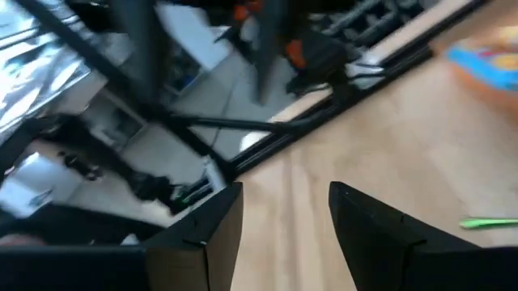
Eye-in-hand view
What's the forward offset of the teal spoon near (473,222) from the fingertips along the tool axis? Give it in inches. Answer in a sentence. Along the gripper's pointing direction, the teal spoon near (473,222) lies ahead of the fingertips by 5 inches.
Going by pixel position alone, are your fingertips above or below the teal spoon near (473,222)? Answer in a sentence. In the image, the fingertips are above the teal spoon near (473,222).
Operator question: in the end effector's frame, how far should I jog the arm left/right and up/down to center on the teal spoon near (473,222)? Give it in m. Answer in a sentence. It's 0.22 metres right and 0.12 metres down in the gripper's frame.
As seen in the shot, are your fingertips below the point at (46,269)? No.
